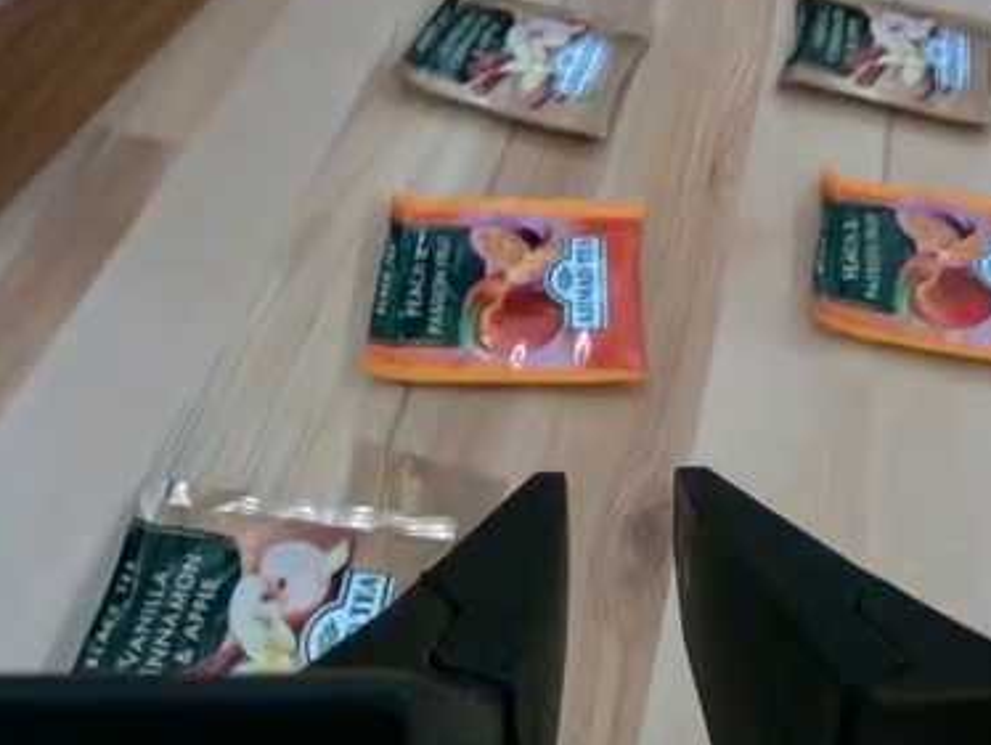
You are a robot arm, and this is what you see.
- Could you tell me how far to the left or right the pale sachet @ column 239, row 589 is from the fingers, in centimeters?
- 8.0 cm left
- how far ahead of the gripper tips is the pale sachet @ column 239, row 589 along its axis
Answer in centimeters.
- 6.7 cm
